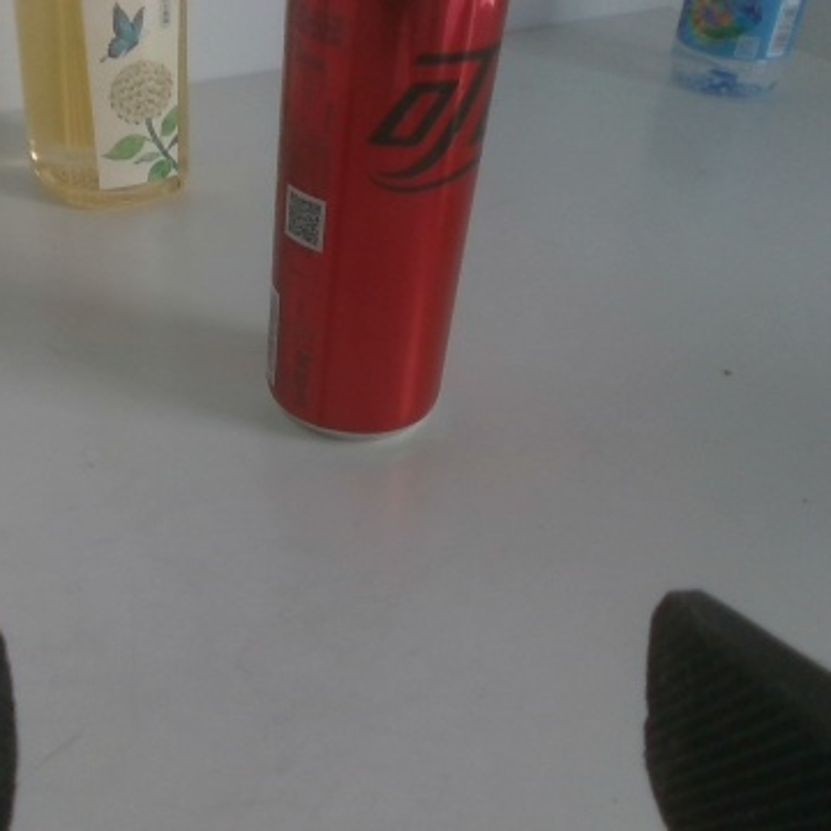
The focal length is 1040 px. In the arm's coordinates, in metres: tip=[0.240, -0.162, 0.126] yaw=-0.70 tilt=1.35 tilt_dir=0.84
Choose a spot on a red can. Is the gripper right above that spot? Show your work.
Red can: pixel (388, 58)
Spot straight below the gripper: below the picture
Gap right in the picture ≈ 0.018 m
Gap up in the picture ≈ 0.173 m
Picture right, in the arm's axes = (cos(yaw), sin(yaw)) = (cos(-0.70), sin(-0.70)) = (0.765, -0.644)
Picture up, in the arm's axes = (-sin(yaw), cos(yaw)) = (0.644, 0.765)
Move = gap right × picture right + gap up × picture up = 0.018 × (0.765, -0.644) + 0.173 × (0.644, 0.765) = (0.125, 0.121) m
Goal = tip + move = (0.240, -0.162) + (0.125, 0.121) = (0.365, -0.041) m
Distance to move = √(0.125² + 0.121²) = 0.174 m
Lined up (within 0.02 m)? 0.174 ≥ 0.02, so no
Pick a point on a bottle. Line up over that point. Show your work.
Bottle: pixel (102, 47)
Spot straight below the gripper: below the picture
Gap right in the picture ≈ -0.075 m
Gap up in the picture ≈ 0.339 m
Picture right, in the arm's axes = (cos(yaw), sin(yaw)) = (cos(-0.70), sin(-0.70)) = (0.765, -0.644)
Picture up, in the arm's axes = (-sin(yaw), cos(yaw)) = (0.644, 0.765)
Move = gap right × picture right + gap up × picture up = -0.075 × (0.765, -0.644) + 0.339 × (0.644, 0.765) = (0.161, 0.308) m
Goal = tip + move = (0.240, -0.162) + (0.161, 0.308) = (0.401, 0.146) m
Distance to move = √(0.161² + 0.308²) = 0.348 m
Lined up to begin with (within 0.02 m)? 0.348 ≥ 0.02, so no
